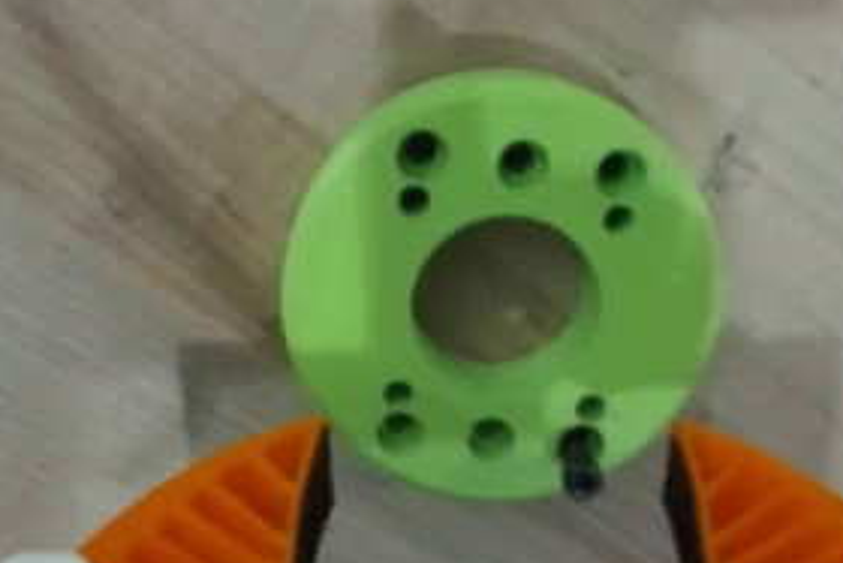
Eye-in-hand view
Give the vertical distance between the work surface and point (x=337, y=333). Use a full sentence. Relative to the work surface, the height of point (x=337, y=333) is 0.018 m.
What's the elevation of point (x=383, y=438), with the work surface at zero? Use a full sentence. Point (x=383, y=438) is 0.016 m above the work surface.
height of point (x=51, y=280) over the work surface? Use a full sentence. Relative to the work surface, the height of point (x=51, y=280) is 0.000 m.
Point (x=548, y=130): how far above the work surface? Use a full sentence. Point (x=548, y=130) is 0.019 m above the work surface.
